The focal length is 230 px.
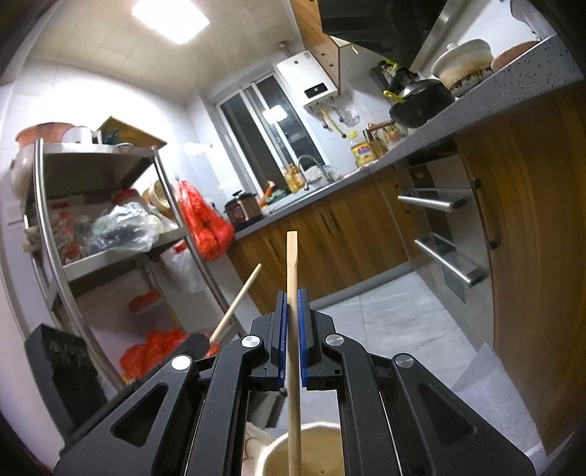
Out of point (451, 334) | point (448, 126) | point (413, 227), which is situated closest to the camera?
point (448, 126)

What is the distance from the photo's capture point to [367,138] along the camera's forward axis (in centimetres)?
161.2

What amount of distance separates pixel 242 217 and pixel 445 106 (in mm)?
1499

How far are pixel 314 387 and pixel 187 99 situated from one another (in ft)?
8.659

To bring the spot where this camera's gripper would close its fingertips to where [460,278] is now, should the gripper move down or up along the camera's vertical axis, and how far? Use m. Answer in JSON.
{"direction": "down", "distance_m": 0.063}

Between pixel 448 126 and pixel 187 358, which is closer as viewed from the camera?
pixel 187 358

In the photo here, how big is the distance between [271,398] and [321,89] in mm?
2169

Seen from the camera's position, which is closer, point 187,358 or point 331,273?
point 187,358

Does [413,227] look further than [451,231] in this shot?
Yes

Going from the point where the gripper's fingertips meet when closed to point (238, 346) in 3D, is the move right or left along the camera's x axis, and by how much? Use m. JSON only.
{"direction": "left", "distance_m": 0.022}

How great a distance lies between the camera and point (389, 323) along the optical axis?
1079mm

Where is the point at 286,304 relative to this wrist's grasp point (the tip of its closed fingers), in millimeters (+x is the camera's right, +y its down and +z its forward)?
(-4, -6, -19)

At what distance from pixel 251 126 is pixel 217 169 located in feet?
1.946

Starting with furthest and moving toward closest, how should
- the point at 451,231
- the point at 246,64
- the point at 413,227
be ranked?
1. the point at 246,64
2. the point at 413,227
3. the point at 451,231

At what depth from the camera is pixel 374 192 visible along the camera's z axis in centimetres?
136.9

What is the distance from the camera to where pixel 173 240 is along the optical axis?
28.39 inches

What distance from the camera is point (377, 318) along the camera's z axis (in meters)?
1.189

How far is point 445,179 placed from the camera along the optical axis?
0.453m

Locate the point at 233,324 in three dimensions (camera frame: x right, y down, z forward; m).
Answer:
(-0.238, 0.323, 0.825)

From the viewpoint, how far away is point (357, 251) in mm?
1479

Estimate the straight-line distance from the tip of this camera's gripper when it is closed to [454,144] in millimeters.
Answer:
472

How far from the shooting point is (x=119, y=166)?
2.176ft

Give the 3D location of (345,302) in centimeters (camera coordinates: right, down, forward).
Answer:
(37.0, 42.8, 154.6)

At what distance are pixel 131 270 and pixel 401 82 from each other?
1916 millimetres

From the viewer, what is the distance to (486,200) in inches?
12.20

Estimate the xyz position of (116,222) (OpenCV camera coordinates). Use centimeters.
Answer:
(-49.5, -5.6, 48.7)

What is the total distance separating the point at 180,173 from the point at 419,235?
5.345 ft
